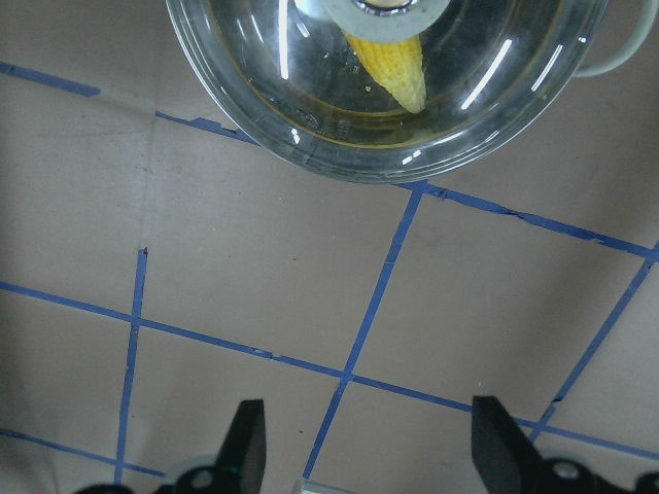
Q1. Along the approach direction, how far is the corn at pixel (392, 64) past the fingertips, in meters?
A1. 0.12 m

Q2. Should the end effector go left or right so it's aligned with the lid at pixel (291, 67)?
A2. Left

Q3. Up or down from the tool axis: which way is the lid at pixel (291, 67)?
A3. Up

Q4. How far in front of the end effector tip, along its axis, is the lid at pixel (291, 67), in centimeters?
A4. 22 cm

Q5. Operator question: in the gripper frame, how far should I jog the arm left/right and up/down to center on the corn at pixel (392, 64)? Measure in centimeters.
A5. 2 cm right and 14 cm up

